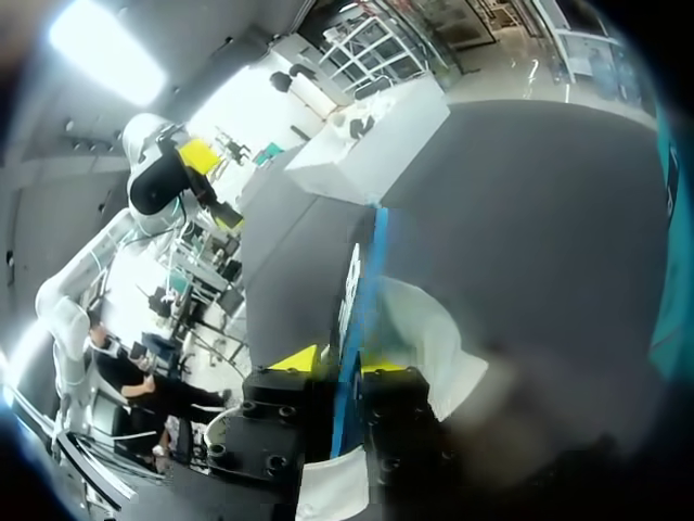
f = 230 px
Pixel (x=334, y=191) is at a depth of 450mm.
In camera coordinates, pixel (x=508, y=157) has a depth of 218mm.
Checking pixel (x=239, y=360) against pixel (x=460, y=429), the farther from the camera turns out to be pixel (x=239, y=360).
The scene depth at pixel (x=523, y=258) is 159mm.
Of the two, pixel (x=148, y=286) and pixel (x=187, y=271), the farther is pixel (x=148, y=286).
From pixel (x=460, y=429) to pixel (x=523, y=258) it is 155mm.
The distance from pixel (x=187, y=271) to pixel (x=508, y=157) is 2475mm.
